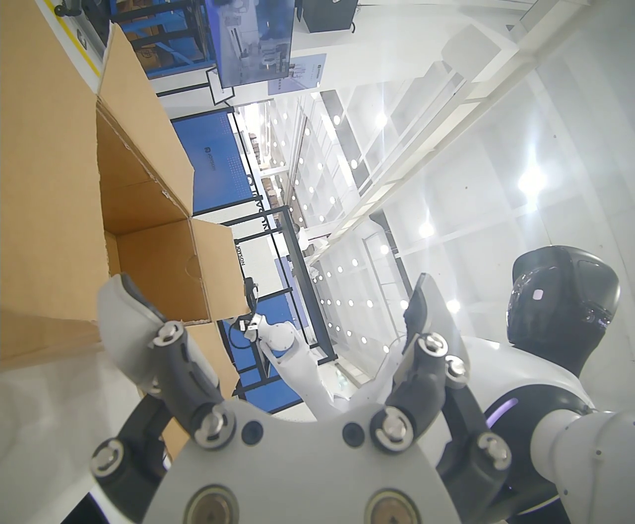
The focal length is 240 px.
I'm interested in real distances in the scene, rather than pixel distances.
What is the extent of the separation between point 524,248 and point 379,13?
15.411ft

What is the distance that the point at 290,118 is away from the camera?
4.828 meters

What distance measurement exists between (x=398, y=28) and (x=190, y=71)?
9.706ft

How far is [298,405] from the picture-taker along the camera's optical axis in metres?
3.155

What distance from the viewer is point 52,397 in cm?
25.5

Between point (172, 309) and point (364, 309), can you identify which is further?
point (364, 309)

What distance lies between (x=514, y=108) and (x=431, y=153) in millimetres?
1597

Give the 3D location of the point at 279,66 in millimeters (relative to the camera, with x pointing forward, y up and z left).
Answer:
(2525, 2204, 264)

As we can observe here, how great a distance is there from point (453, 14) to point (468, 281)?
4.878 meters

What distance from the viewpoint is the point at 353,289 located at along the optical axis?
692.6 cm

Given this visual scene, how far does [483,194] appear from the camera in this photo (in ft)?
15.446

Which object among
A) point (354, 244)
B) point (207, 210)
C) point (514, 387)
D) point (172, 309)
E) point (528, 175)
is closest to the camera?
point (514, 387)

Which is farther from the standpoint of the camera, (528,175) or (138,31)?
(528,175)

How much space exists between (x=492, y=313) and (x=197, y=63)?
259.67 inches

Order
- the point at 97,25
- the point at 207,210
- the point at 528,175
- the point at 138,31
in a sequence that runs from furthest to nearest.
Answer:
the point at 528,175, the point at 207,210, the point at 138,31, the point at 97,25

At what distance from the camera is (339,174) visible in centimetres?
564.0

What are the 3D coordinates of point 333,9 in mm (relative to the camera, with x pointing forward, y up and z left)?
(2650, 3093, -363)

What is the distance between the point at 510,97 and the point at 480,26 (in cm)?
149.6

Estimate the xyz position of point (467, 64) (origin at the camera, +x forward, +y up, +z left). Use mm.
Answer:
(3632, 3336, -2711)

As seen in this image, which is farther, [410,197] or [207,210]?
[410,197]

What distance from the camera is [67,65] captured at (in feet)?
0.527

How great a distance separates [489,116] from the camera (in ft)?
14.524

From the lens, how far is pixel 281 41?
2.260 metres
